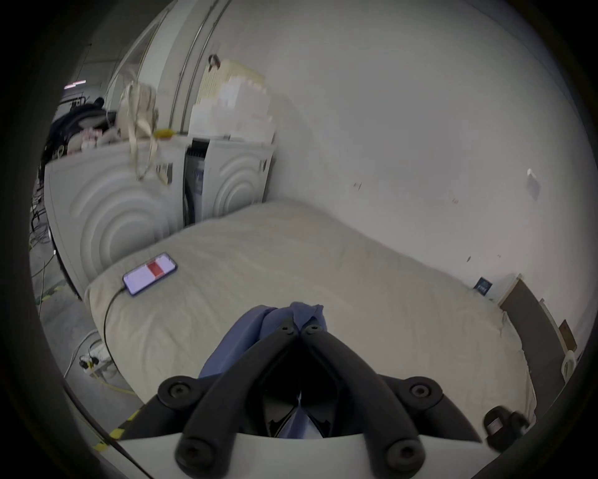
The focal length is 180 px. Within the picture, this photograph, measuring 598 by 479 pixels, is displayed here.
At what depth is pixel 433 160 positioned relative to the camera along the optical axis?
80.9 cm

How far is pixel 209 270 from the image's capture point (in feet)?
1.536

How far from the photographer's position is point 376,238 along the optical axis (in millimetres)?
1142

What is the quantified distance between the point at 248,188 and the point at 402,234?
41.01 inches

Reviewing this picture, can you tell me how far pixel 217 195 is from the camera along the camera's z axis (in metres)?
0.806

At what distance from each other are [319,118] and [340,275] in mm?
1026

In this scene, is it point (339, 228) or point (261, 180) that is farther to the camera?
point (261, 180)

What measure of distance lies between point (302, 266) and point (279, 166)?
928mm

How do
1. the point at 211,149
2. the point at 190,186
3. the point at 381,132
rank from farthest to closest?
the point at 381,132 → the point at 190,186 → the point at 211,149

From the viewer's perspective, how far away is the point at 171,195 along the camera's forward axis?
56.0 centimetres

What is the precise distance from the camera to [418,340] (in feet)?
1.433

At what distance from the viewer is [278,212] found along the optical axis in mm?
945

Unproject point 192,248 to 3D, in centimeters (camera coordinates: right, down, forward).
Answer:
(-35.3, 2.8, 51.5)

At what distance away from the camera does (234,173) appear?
84.6 cm

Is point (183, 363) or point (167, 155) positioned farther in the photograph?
point (167, 155)

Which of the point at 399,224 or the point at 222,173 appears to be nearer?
the point at 222,173

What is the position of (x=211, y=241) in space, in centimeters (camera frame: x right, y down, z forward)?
(-31.2, 0.5, 57.4)

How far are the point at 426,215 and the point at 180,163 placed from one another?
1.345m

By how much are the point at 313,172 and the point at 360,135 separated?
0.410 meters

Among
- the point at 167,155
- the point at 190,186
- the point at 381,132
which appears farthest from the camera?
the point at 381,132

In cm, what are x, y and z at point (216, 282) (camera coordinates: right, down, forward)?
(-23.0, 11.7, 44.4)

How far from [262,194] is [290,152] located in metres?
0.371

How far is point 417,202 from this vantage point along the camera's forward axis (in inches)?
37.27
